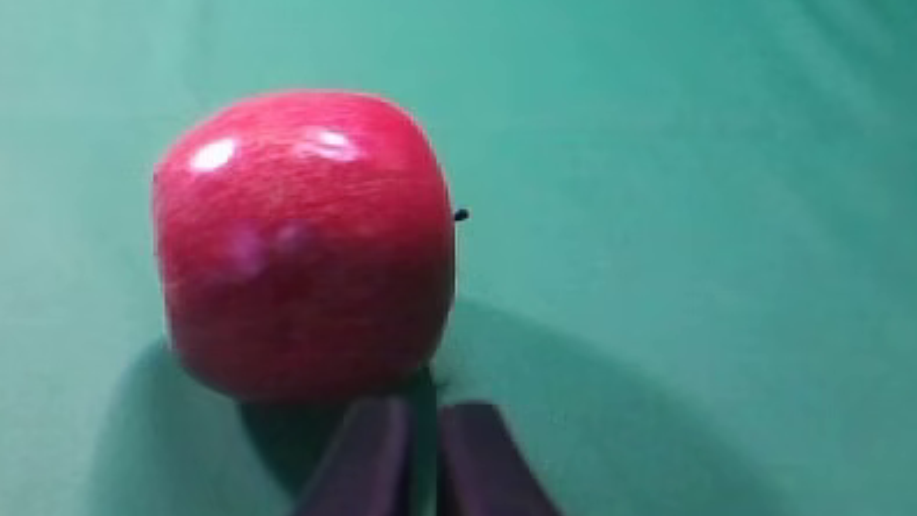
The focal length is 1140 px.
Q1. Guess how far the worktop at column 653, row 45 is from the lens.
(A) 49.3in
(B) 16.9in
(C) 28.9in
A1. B

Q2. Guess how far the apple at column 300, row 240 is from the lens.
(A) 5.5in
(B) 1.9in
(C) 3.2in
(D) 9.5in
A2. D

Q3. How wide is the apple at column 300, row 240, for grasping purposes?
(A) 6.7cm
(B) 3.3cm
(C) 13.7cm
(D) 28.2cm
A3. A

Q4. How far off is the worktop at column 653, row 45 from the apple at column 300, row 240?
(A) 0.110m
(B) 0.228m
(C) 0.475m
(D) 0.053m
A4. B

